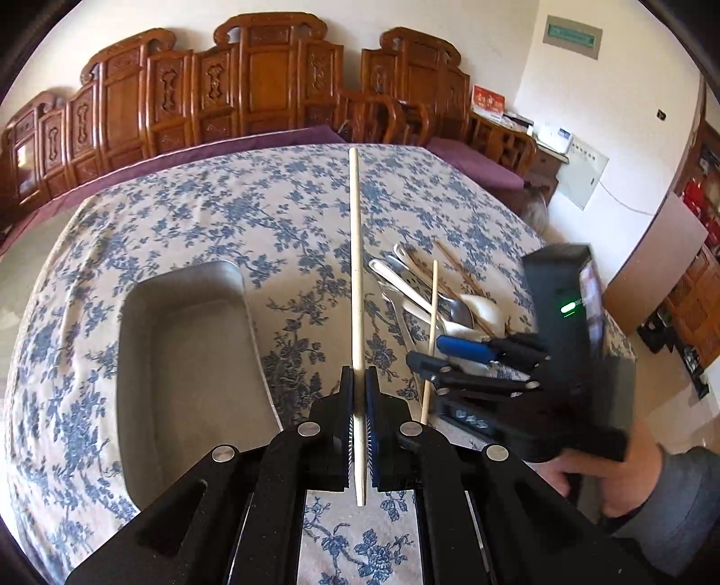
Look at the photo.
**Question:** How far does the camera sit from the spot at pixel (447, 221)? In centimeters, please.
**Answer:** About 44.4cm.

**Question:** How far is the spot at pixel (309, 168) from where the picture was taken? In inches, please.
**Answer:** It's roughly 20.2in from the lens.

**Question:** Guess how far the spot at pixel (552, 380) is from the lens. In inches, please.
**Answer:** I'd say 4.4in.

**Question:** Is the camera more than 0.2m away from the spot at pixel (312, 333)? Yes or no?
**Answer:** yes

